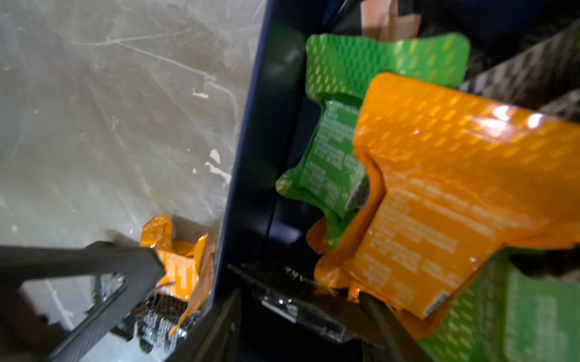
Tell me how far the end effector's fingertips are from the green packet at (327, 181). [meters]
0.053 m
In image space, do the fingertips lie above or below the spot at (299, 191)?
below
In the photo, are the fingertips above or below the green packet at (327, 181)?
below
